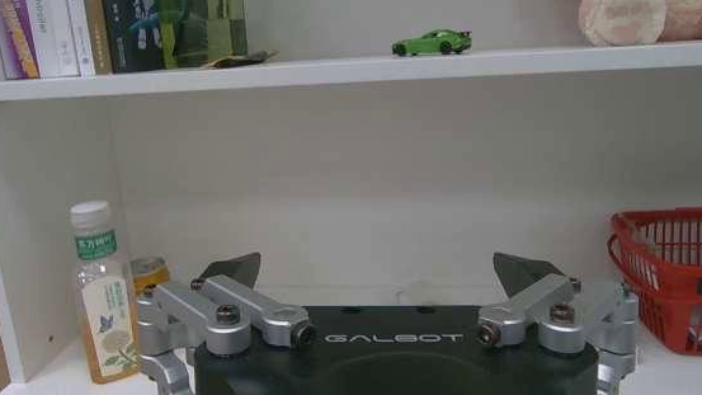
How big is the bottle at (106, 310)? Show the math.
True span ≈ 20.8 cm
Edge pixels: (91, 202), (116, 379)
Span in the image = √((116 - 91)² + (379 - 202)²) = 179 px
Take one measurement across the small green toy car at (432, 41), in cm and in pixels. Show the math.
True span ≈ 7.9 cm
Edge pixels: (393, 44), (471, 40)
Span in the image = √((471 - 393)² + (44 - 40)²) = 78 px
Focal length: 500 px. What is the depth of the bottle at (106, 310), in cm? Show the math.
Depth = focal length · true span / span in the image = 500 · 20.8 / 179 = 58.1 cm
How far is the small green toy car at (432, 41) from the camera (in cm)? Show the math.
Depth = focal length · true span / span in the image = 500 · 7.9 / 78 = 50.6 cm
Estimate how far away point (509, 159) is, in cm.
69.2
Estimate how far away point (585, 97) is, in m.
0.662
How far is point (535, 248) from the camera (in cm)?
71.4
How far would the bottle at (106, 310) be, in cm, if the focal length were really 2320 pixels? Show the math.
Depth = focal length · true span / span in the image = 2320 · 20.8 / 179 = 269.6 cm
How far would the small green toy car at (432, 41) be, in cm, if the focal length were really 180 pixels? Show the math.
Depth = focal length · true span / span in the image = 180 · 7.9 / 78 = 18.2 cm
